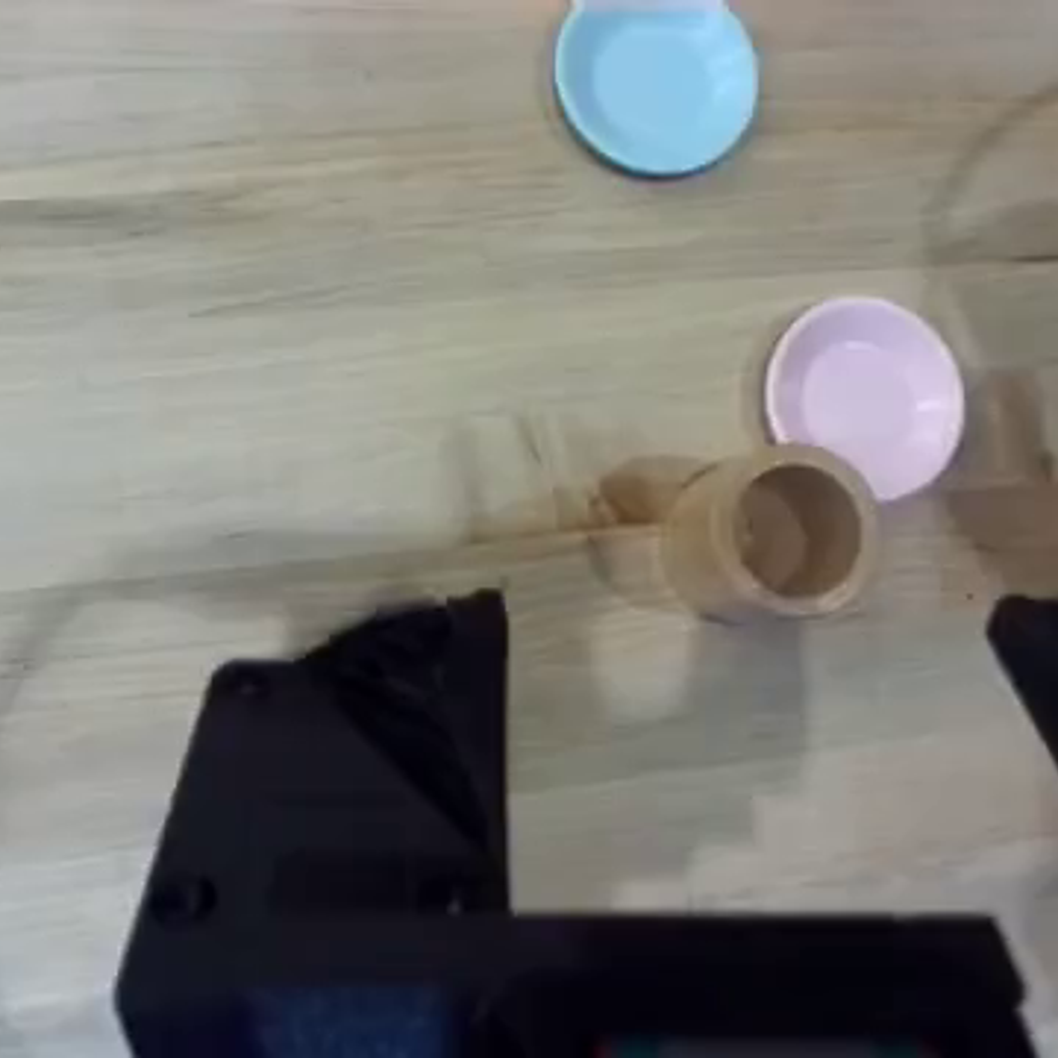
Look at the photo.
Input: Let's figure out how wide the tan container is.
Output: Around 7.2 centimetres, I'd say.
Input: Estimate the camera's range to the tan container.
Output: It's about 38.1 centimetres away.
